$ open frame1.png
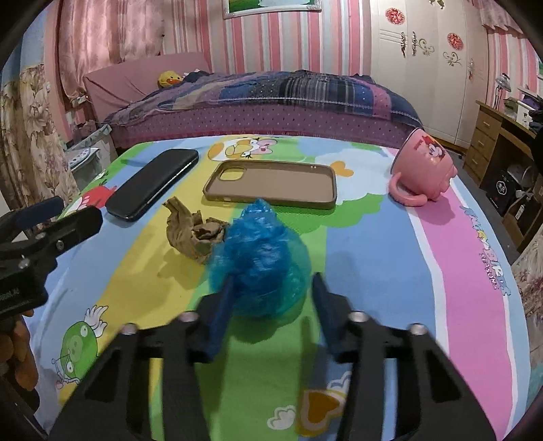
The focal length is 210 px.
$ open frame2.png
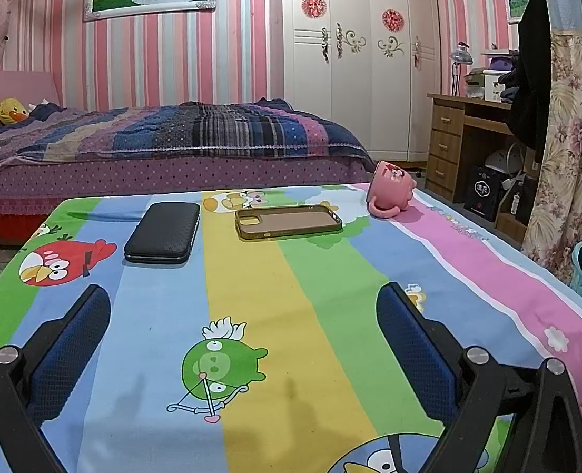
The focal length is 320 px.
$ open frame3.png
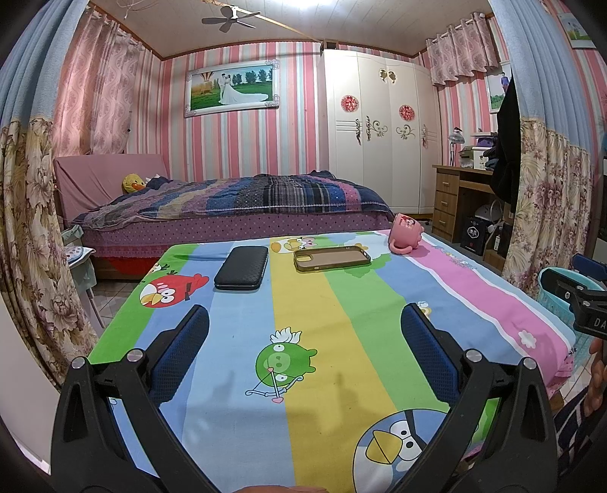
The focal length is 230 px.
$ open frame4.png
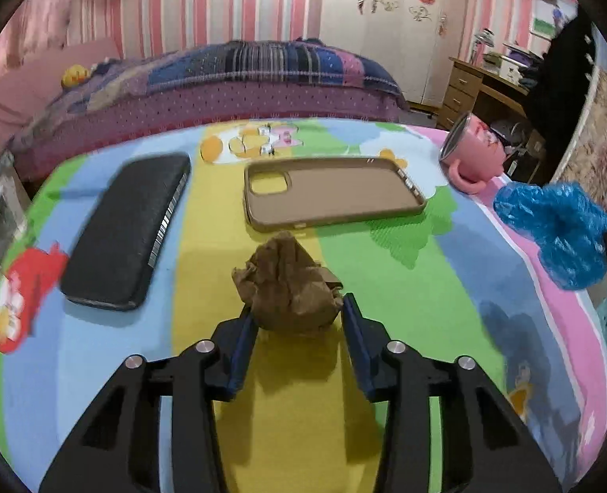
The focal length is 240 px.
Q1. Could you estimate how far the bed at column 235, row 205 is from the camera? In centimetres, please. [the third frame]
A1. 122 centimetres

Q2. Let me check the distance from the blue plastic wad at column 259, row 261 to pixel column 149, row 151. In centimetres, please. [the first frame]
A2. 40 centimetres

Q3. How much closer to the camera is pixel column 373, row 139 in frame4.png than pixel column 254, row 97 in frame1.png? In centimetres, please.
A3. 61 centimetres

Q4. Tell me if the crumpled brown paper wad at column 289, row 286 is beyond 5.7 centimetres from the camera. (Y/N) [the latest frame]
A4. Y

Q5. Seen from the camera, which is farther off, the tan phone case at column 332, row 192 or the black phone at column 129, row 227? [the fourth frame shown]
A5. The tan phone case

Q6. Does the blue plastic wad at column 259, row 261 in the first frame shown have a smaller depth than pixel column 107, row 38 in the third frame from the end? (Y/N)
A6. Y

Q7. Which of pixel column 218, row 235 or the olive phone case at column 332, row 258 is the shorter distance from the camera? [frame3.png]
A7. The olive phone case at column 332, row 258

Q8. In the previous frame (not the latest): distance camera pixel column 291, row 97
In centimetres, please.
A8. 277 centimetres

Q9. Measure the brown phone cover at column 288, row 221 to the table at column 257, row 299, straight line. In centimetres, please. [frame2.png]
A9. 19 centimetres

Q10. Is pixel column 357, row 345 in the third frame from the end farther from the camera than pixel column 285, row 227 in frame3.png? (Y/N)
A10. N

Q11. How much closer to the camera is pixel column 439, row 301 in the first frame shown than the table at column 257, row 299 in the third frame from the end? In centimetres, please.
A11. 20 centimetres

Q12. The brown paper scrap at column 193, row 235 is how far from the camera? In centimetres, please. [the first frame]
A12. 15 centimetres

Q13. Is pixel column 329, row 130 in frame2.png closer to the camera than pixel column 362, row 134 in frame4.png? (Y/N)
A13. N

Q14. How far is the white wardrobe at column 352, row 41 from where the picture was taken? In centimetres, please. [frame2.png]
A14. 237 centimetres

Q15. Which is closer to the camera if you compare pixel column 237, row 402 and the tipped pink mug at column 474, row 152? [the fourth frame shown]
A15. Pixel column 237, row 402

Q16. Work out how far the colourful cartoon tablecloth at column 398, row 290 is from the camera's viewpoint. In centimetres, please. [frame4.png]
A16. 15 centimetres

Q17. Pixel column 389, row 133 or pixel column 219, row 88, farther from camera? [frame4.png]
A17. Pixel column 219, row 88

